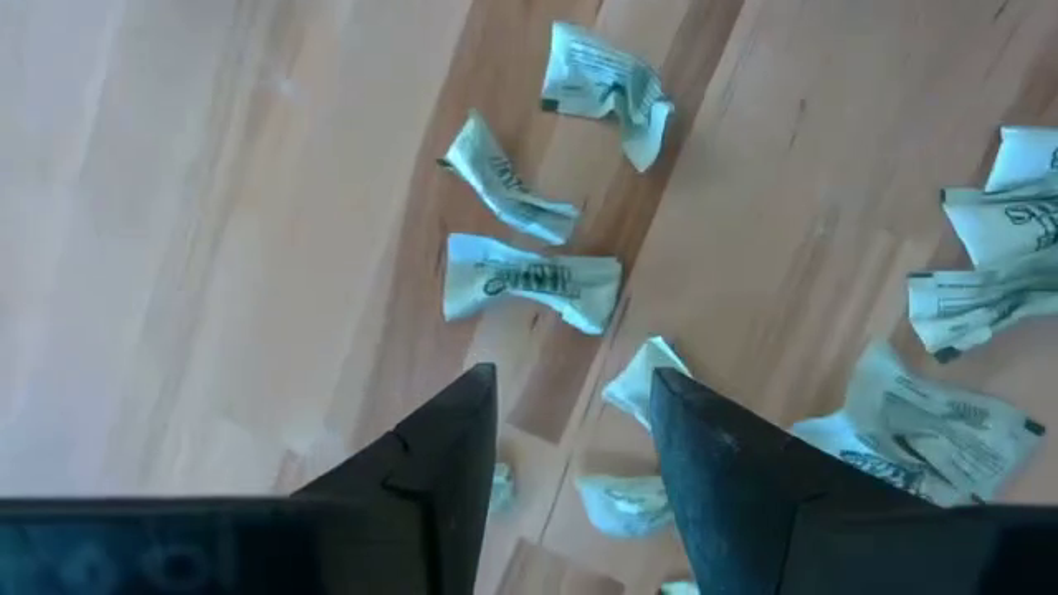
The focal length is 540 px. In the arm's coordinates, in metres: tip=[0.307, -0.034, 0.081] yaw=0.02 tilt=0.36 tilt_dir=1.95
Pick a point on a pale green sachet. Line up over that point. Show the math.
Pale green sachet: at (529, 283)
Spot straight below the gripper: (594, 353)
Gap right in the image ≈ -0.022 m
Gap up in the image ≈ 0.025 m
Image right, in the arm's axes = (cos(yaw), sin(yaw)) = (cos(0.02), sin(0.02)) = (1.000, 0.020)
Image up, in the arm's axes = (-sin(yaw), cos(yaw)) = (-0.020, 1.000)
Move = gap right × image right + gap up × image up = -0.022 × (1.000, 0.020) + 0.025 × (-0.020, 1.000) = (-0.022, 0.025) m
Goal = tip + move = (0.307, -0.034) + (-0.022, 0.025) = (0.285, -0.009) m
Length of the move = √((-0.022)² + 0.025²) = 0.033 m
Lined up before moving (within 0.02 m)? 0.033 ≥ 0.02, so no
